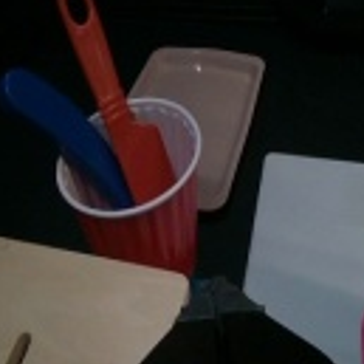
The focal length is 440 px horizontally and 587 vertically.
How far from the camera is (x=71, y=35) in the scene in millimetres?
310

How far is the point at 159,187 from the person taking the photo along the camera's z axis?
1.137 feet

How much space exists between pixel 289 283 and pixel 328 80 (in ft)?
0.784

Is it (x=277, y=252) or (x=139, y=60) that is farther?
(x=139, y=60)

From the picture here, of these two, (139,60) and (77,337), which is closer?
(77,337)

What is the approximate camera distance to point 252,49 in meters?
0.584

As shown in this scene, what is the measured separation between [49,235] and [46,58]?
28.0cm

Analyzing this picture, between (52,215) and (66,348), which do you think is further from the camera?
(52,215)

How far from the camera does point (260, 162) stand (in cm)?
45.3

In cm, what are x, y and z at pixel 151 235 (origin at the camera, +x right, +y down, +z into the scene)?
(-2.0, 2.6, 28.6)

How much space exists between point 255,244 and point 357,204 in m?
0.101

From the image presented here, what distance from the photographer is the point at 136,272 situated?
0.240 metres

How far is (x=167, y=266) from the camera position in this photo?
309mm

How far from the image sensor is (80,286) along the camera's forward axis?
239 millimetres

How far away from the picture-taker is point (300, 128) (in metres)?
0.475

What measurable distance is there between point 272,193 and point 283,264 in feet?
0.223

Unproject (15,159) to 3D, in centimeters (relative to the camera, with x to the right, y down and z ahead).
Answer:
(-19.2, -1.9, 52.2)
